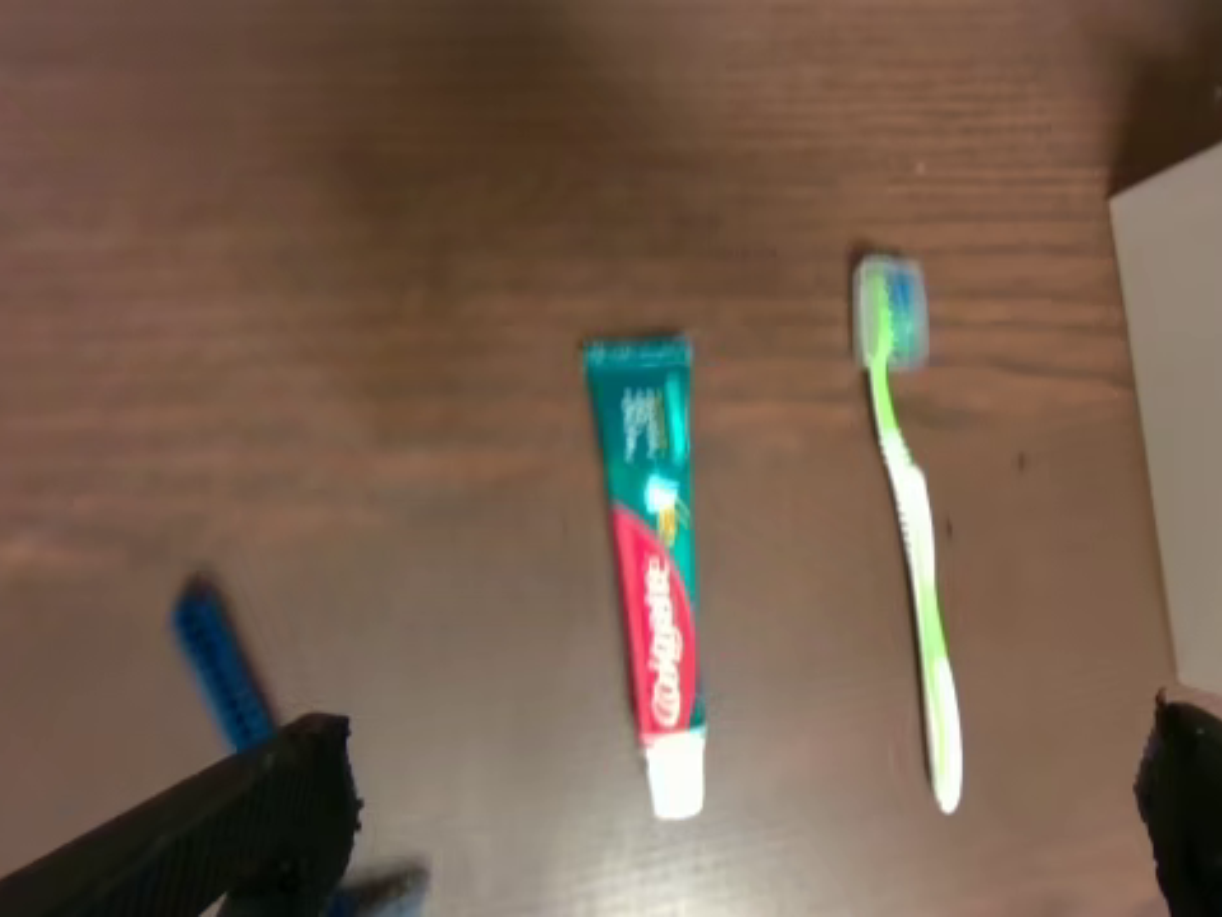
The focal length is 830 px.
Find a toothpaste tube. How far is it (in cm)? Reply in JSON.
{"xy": [637, 370], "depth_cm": 26.3}
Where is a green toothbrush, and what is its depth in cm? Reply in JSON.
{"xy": [892, 317], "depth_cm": 27.8}
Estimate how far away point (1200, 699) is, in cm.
32.3
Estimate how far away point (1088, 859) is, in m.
0.309
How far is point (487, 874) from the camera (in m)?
0.253
